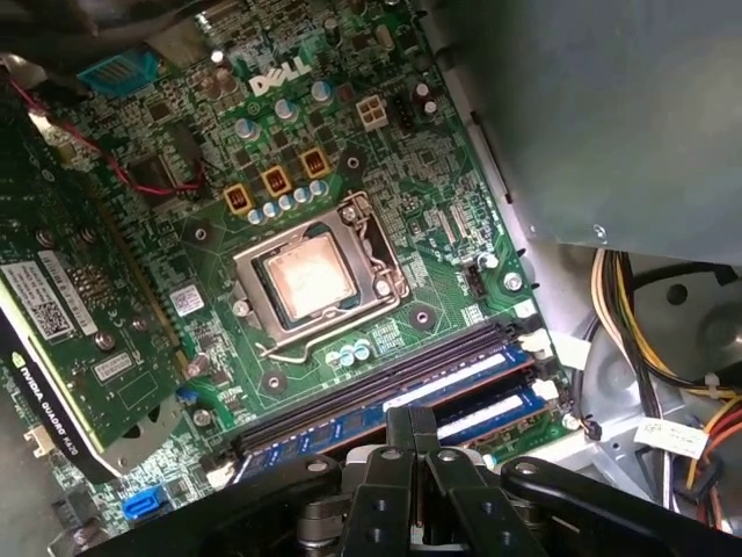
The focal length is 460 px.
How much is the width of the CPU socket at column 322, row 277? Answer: 2.7 in
